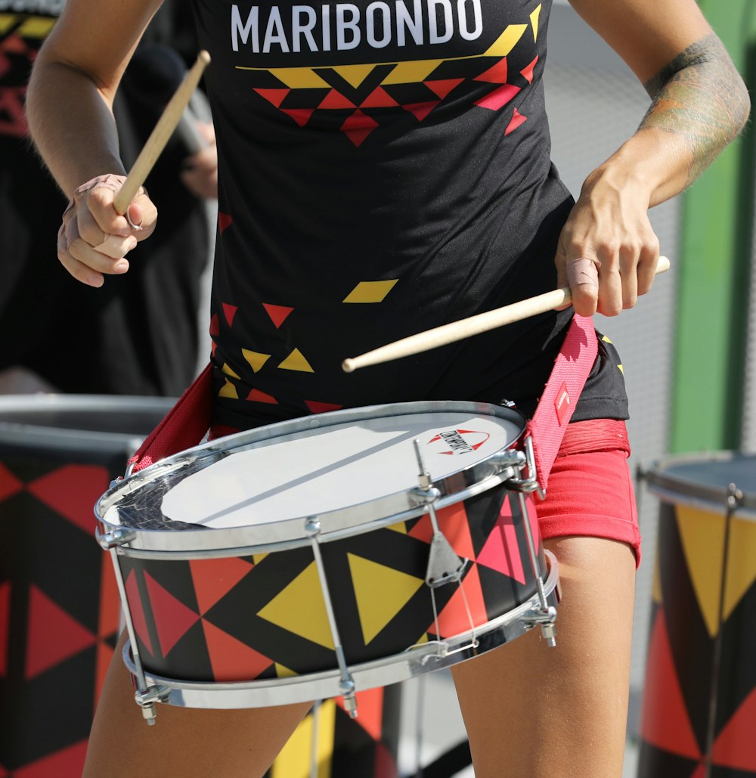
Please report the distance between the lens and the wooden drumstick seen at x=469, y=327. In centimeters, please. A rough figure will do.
155 cm
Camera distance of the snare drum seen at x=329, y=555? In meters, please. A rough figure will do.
1.53 m
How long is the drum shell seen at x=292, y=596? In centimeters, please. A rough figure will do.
34 cm
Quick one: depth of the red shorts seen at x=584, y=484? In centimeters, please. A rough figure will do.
169 cm
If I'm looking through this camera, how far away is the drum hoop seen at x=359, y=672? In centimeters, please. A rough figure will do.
155 cm
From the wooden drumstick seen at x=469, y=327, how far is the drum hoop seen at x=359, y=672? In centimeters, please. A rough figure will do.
30 cm
